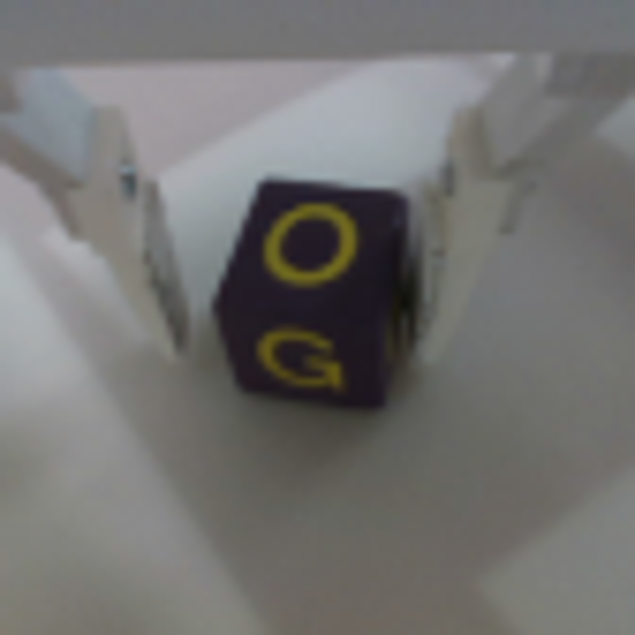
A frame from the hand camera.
From the camera, how far is the point at (124, 532)?
Answer: Its depth is about 16.7 centimeters.
Where along the depth axis is the point at (517, 608), counting from the camera?
Answer: Its depth is about 15.5 centimeters.
How far is the point at (351, 192) located from the point at (517, 608)?
Answer: About 9.2 centimeters apart.
